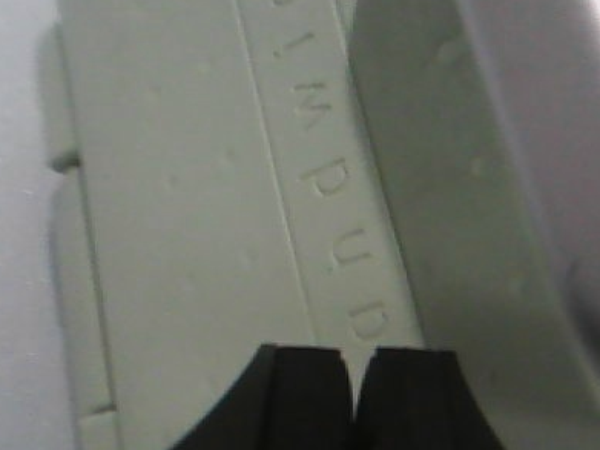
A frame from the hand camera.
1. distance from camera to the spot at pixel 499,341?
About 13.4 cm.
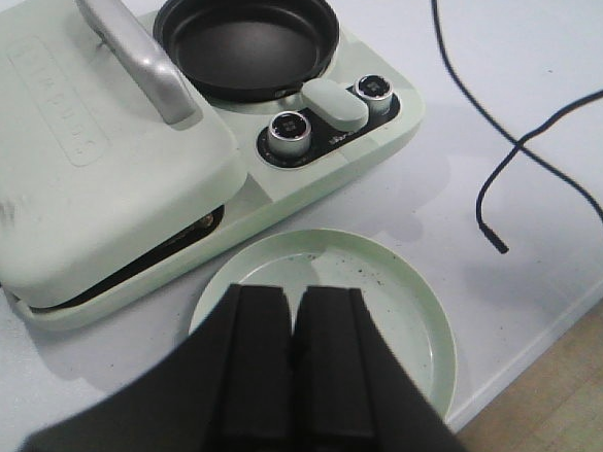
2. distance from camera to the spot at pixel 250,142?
About 40.0 cm.
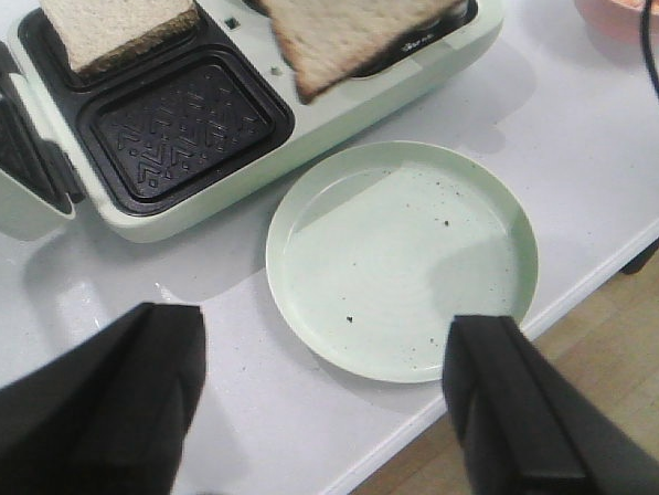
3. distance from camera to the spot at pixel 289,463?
About 33.2 cm.
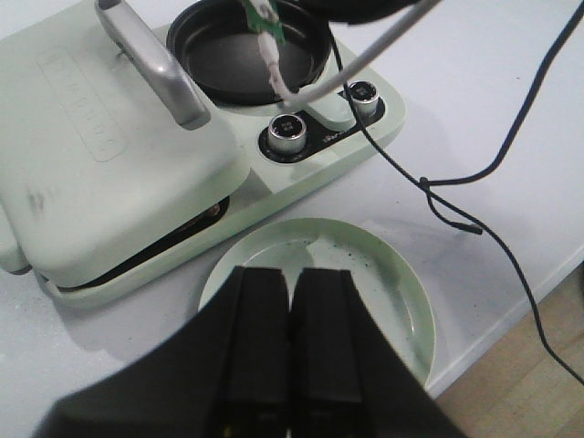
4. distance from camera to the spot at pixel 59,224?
About 29.4 cm.
